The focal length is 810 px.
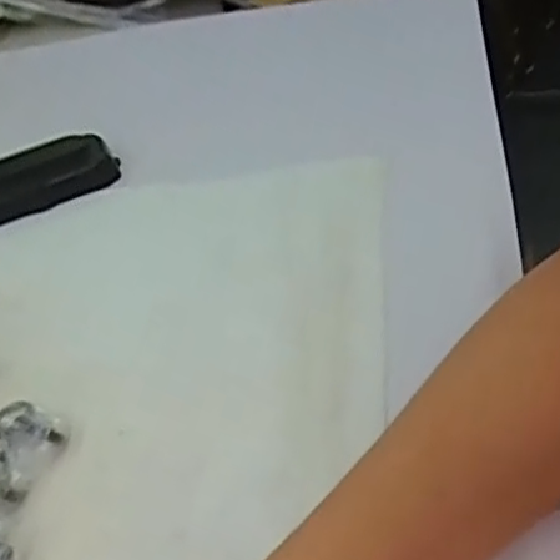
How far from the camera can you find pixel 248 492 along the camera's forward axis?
39.0 centimetres

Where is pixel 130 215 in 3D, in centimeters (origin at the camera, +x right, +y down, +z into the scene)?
(-9.9, -4.3, 54.8)

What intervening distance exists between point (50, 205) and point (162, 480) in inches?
9.17

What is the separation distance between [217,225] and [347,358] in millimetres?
153

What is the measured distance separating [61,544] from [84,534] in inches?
0.44

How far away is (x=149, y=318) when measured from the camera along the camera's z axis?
0.480 meters

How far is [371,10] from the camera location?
0.671 m

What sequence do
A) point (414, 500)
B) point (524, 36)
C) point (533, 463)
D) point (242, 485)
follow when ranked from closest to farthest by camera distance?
point (414, 500) < point (533, 463) < point (242, 485) < point (524, 36)

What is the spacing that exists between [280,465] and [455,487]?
0.126 m

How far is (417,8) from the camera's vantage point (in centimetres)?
66.2

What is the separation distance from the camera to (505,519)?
30.8 centimetres

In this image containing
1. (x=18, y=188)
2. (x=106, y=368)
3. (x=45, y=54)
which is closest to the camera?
(x=106, y=368)

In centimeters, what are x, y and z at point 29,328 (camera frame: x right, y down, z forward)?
(-14.8, 2.9, 49.6)

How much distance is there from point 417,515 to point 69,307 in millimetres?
290

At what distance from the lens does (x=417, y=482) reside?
0.926ft

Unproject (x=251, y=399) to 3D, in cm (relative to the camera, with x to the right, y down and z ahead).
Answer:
(-1.5, 6.3, 42.4)

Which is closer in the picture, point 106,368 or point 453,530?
point 453,530

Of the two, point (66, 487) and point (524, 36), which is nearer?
point (66, 487)

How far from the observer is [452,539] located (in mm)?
291

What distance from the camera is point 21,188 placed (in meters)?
0.560

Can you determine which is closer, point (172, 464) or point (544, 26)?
point (172, 464)

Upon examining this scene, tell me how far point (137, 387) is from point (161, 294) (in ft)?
0.211

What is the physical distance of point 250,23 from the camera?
682mm
